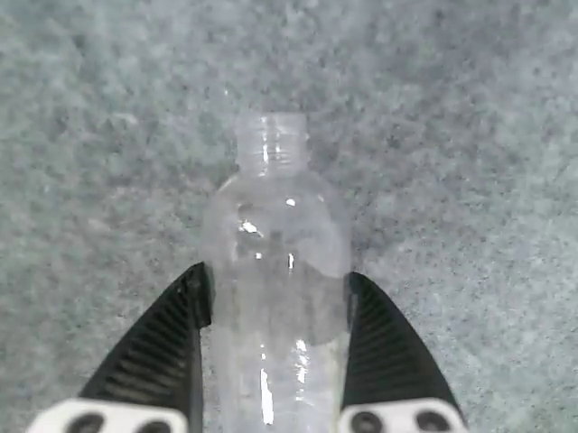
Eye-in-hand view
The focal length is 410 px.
Say which is nearer to the lens: the spot at pixel (9, 32) or the spot at pixel (548, 352).
1: the spot at pixel (548, 352)
2: the spot at pixel (9, 32)
2
Along the camera's viewing axis, how much farther is the spot at pixel (372, 161) than the spot at pixel (58, 52)?
1: 1.8 in
2: 3.9 in
3: 0.9 in
4: 0.4 in
3
what is distance of the spot at pixel (200, 164) to the camera
1: 2.8 in
2: 4.8 in
3: 1.6 in
2
What is the distance between the camera and the spot at pixel (403, 33)?
1: 2.6 in
2: 4.8 in
3: 16.0 in
4: 8.7 in
2
